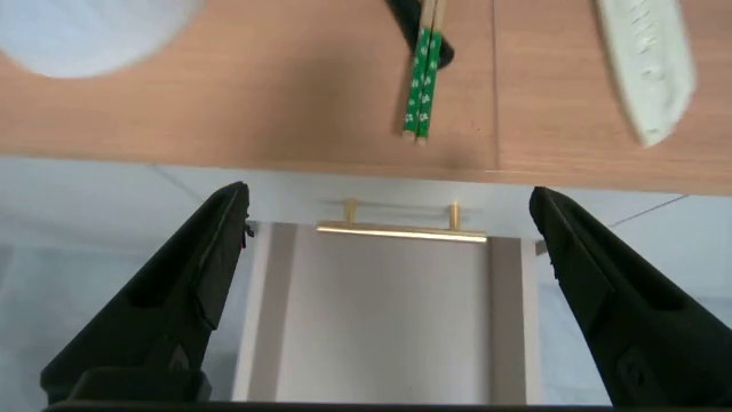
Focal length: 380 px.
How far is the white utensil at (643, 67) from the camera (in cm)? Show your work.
True size ≈ 4.8 cm
Endpoints: (613, 75), (692, 56)
Size in the image = √((692 - 613)² + (75 - 56)²) = 81 px
Distance = focal length · true size / size in the image = 380 · 4.8 / 81 = 22.5 cm
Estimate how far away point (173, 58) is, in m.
0.264
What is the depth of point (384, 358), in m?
0.567
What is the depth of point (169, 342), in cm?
7.4
